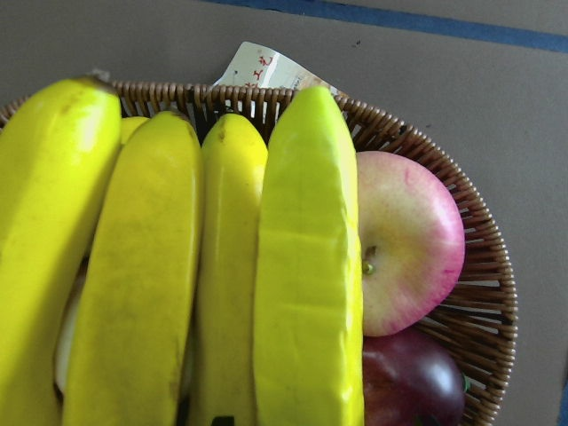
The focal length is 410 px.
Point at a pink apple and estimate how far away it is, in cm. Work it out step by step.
Pixel: (411, 226)
Edge pixels: (408, 159), (416, 321)
Size in the image = √((416 - 408)² + (321 - 159)²) = 162 px
Real size ≈ 6.8 cm
Depth = focal length · real size / size in the image = 410 · 6.8 / 162 = 17.2 cm
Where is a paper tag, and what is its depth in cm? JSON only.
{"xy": [257, 66], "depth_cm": 23.8}
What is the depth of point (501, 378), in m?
0.20
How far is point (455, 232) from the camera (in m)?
0.17
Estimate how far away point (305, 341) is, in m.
0.13
